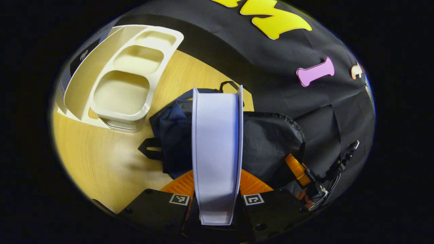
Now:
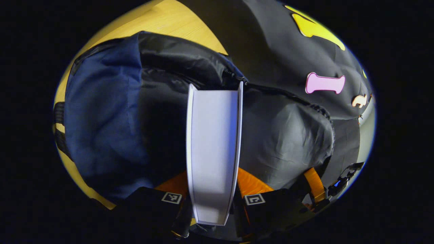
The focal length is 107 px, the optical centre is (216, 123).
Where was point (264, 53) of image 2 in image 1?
[255, 70]
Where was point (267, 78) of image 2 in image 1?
[268, 87]
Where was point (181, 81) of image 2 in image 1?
hidden
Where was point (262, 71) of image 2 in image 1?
[262, 83]
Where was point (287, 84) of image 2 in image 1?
[285, 86]
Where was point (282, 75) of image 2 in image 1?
[278, 81]
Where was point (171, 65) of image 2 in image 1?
hidden
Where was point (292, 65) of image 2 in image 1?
[280, 71]
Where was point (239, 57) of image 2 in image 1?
[239, 79]
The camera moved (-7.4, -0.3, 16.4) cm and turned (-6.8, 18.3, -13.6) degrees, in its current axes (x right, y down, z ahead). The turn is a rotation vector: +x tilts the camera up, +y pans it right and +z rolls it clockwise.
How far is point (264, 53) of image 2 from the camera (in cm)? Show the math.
Match in image 1: (255, 70)
Lens distortion: too large to triangulate
Estimated depth ≈ 30.9 cm
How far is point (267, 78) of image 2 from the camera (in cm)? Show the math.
Match in image 1: (268, 87)
Lens distortion: too large to triangulate
Estimated depth ≈ 46.8 cm
